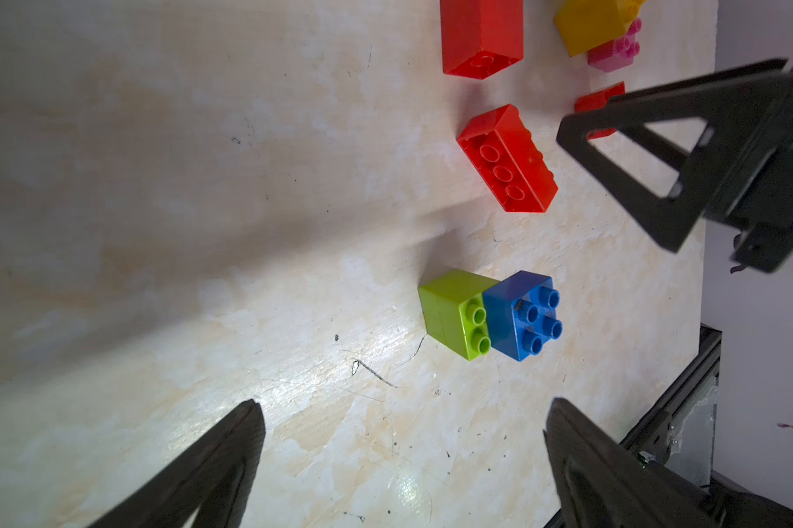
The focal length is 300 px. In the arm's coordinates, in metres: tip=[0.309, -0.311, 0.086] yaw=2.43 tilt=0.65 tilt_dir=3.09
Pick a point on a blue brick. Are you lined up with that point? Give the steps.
Blue brick: pixel (522, 301)
Going straight down, the gripper lands at: (329, 340)
Error right in the image ~ 0.077 m
Error up in the image ~ 0.023 m
Image right, in the arm's axes = (cos(yaw), sin(yaw)) = (cos(2.43), sin(2.43)) = (-0.757, 0.653)
Image up, in the arm's axes = (-sin(yaw), cos(yaw)) = (-0.653, -0.757)
Move = error right * image right + error up * image up = 0.077 * (-0.757, 0.653) + 0.023 * (-0.653, -0.757) = (-0.073, 0.033) m
Target = tip + move = (0.309, -0.311) + (-0.073, 0.033) = (0.236, -0.278) m
Distance to move = sqrt((-0.073)**2 + 0.033**2) = 0.080 m
Lined up (within 0.02 m)? 0.080 >= 0.02, so no
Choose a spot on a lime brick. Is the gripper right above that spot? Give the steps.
Lime brick: pixel (451, 295)
Going straight down, the gripper lands at: (329, 340)
Error right in the image ~ 0.060 m
Error up in the image ~ 0.021 m
Image right, in the arm's axes = (cos(yaw), sin(yaw)) = (cos(2.43), sin(2.43)) = (-0.757, 0.653)
Image up, in the arm's axes = (-sin(yaw), cos(yaw)) = (-0.653, -0.757)
Move = error right * image right + error up * image up = 0.060 * (-0.757, 0.653) + 0.021 * (-0.653, -0.757) = (-0.059, 0.023) m
Target = tip + move = (0.309, -0.311) + (-0.059, 0.023) = (0.250, -0.288) m
Distance to move = sqrt((-0.059)**2 + 0.023**2) = 0.063 m
Lined up (within 0.02 m)? 0.063 >= 0.02, so no
